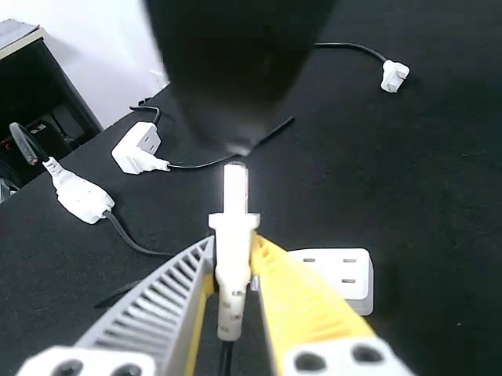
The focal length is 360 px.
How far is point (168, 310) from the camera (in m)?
0.09
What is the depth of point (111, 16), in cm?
120.9
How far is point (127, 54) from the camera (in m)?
1.30
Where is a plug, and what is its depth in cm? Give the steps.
Pixel: (396, 72)
Edge pixels: (383, 72), (402, 81)
Size in pixels = √((402 - 383)² + (81 - 72)²) = 21 px
True size ≈ 1.7 cm
Depth = focal length × true size / size in pixels = 360 × 1.7 / 21 = 29.1 cm
